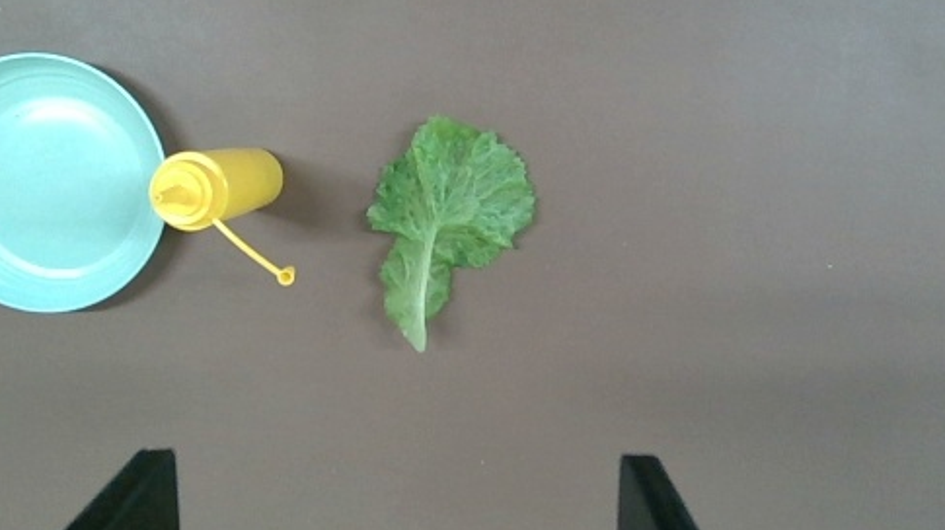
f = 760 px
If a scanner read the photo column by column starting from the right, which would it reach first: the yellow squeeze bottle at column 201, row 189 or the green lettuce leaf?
The green lettuce leaf.
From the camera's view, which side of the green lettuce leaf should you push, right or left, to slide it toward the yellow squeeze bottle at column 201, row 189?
Right.
